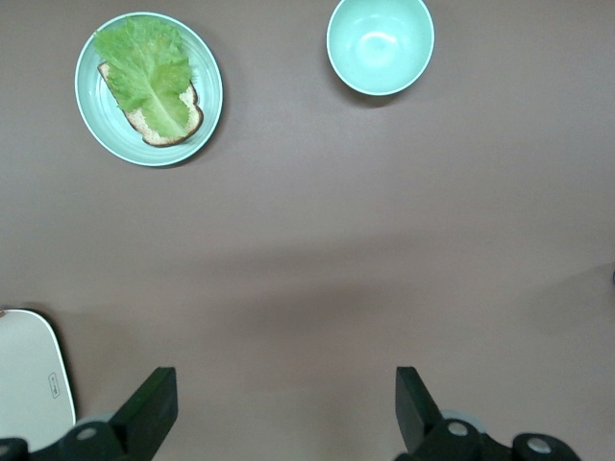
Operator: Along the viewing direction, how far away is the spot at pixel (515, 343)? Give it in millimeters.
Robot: 594
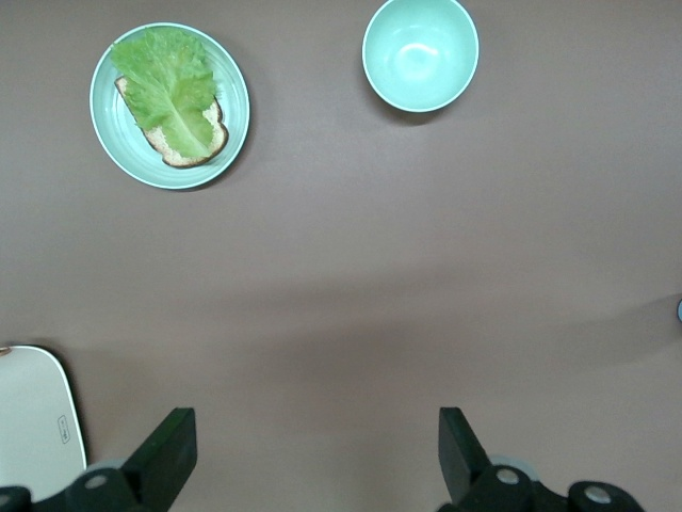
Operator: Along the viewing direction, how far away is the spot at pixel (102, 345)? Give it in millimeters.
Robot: 589
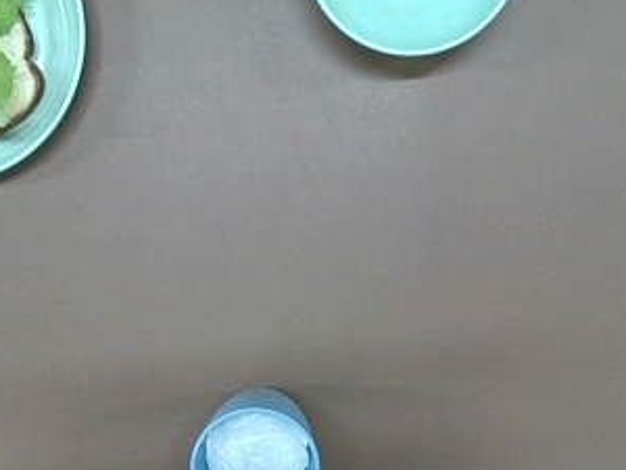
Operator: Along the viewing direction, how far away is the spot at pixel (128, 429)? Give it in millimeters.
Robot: 578
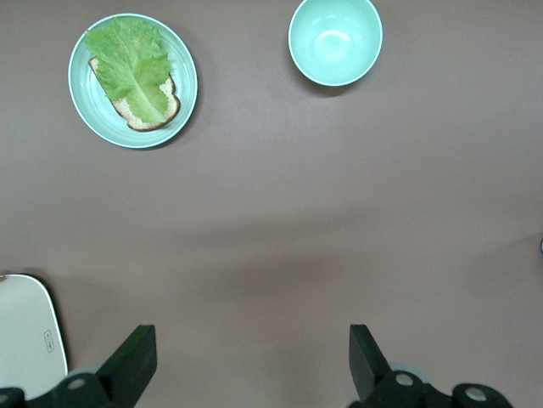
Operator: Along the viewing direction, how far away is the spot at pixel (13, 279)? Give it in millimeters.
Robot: 554
